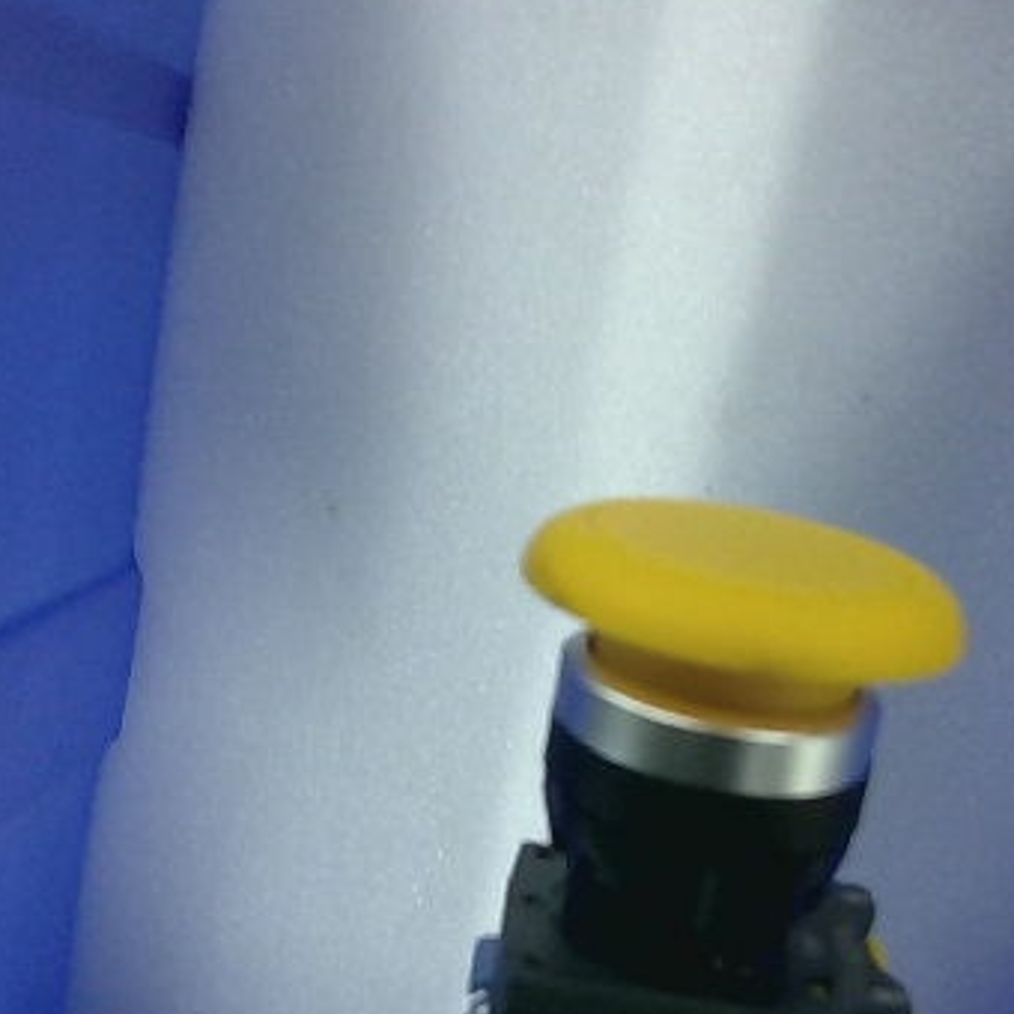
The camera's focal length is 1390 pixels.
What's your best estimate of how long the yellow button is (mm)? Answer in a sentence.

Tip to tip, the yellow button measures about 42 mm.

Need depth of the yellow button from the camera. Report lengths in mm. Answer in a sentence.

From where the picture was taken, the yellow button is about 129 mm away.

